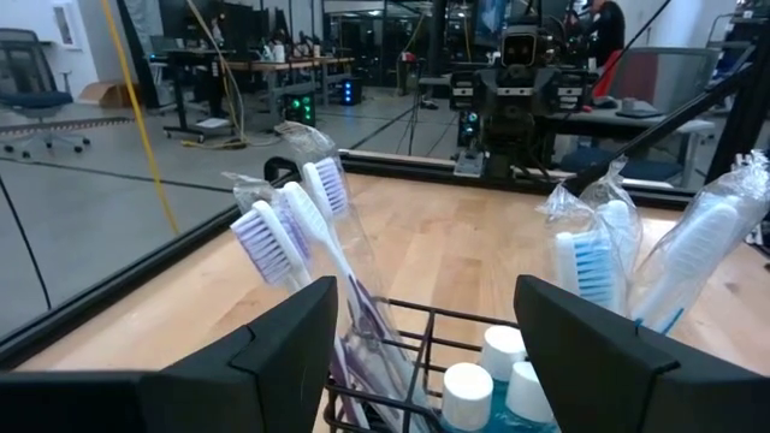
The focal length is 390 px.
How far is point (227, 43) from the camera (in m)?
4.506
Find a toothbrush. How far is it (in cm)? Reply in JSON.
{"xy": [273, 244], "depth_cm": 14.6}
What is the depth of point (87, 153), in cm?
397.1
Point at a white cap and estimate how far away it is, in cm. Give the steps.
Pixel: (466, 401)
Edges: (443, 395), (491, 398)
Span in the image = √((491 - 443)² + (398 - 395)²) = 48 px
Physical span ≈ 2.1 cm
Depth = focal length × physical span / span in the image = 390 × 2.1 / 48 = 17.1 cm
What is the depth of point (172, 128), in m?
4.770
